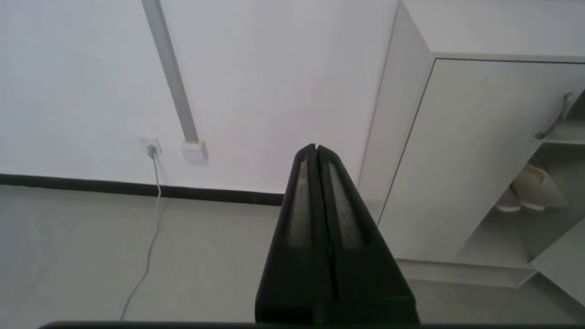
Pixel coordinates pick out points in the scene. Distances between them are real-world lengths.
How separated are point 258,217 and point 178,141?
1.329 ft

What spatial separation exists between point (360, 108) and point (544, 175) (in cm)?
52.0

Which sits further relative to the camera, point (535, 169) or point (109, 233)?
point (109, 233)

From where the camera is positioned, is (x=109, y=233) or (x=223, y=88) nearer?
(x=223, y=88)

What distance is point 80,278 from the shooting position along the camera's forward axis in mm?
1008

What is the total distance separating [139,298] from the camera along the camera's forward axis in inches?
37.78

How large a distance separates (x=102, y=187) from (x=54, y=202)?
205mm

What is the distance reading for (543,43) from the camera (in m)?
0.465

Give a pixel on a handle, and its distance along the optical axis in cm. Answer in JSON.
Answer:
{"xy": [560, 118], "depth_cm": 51.5}

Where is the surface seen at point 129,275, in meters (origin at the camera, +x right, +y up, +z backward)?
(-0.556, -0.376, -1.012)

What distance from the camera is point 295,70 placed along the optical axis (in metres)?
0.799

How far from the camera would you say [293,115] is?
89.8cm

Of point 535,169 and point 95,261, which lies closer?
point 535,169

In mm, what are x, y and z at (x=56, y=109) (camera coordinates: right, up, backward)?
(-755, 175, -958)

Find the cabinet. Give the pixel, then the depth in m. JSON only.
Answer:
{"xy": [459, 164], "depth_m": 0.613}

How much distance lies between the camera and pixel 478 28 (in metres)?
0.505

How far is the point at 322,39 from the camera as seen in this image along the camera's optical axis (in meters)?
0.738

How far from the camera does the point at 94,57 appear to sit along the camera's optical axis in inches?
32.19

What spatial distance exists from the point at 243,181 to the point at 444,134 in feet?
2.426
